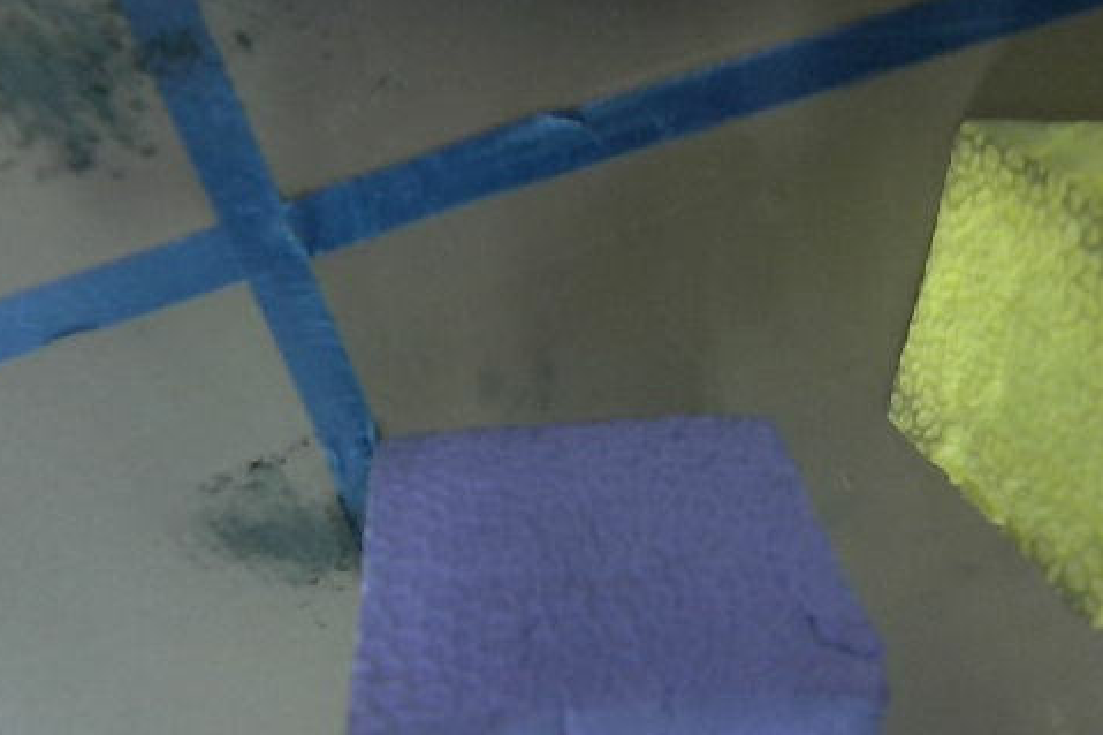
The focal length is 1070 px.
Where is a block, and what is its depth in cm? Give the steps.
Location: (1065, 385)
Endpoints: (1062, 123), (1062, 590)
Size in the image = 590 - 123 = 467 px
Physical size ≈ 7.6 cm
Depth = focal length · physical size / size in the image = 1070 · 7.6 / 467 = 17.4 cm
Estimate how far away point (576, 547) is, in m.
0.135
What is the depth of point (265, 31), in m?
0.152
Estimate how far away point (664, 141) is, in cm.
17.1
